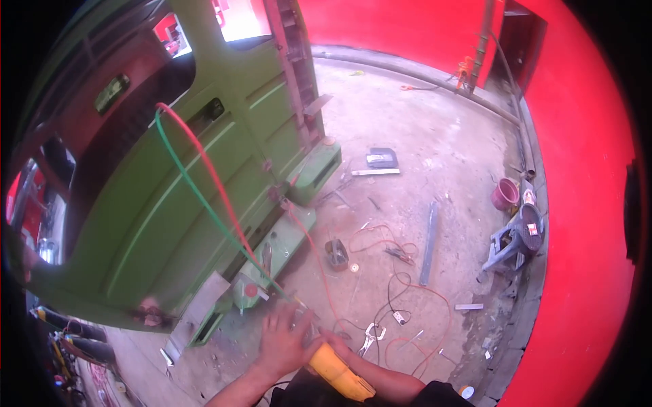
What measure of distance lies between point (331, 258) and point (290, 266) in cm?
33.7

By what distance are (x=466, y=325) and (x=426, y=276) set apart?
1.765 feet

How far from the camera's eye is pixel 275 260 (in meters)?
1.149

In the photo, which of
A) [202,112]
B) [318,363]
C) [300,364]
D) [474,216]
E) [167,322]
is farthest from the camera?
[474,216]

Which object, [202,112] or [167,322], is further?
[167,322]

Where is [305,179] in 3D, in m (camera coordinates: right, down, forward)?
(-0.094, -0.175, 1.094)

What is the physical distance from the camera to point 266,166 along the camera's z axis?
0.910 m

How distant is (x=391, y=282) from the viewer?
4.517 feet

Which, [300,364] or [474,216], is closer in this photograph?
[300,364]

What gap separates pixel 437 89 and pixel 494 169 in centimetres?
151.5

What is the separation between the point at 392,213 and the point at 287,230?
854 millimetres

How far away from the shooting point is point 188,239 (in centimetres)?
70.6

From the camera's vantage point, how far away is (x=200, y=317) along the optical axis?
0.762m

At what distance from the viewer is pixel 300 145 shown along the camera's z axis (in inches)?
40.73

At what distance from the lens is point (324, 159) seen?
1.156 metres

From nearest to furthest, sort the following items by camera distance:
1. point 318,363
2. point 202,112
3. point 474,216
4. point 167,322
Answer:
point 318,363
point 202,112
point 167,322
point 474,216

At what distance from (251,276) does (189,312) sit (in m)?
0.440

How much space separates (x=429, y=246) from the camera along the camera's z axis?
1.446 metres

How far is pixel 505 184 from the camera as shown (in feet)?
4.273

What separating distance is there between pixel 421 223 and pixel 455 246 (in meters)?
0.354

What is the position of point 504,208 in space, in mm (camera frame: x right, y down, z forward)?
(1801, -41, 1479)

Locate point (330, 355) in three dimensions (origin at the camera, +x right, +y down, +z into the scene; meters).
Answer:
(0.015, 0.302, 0.362)
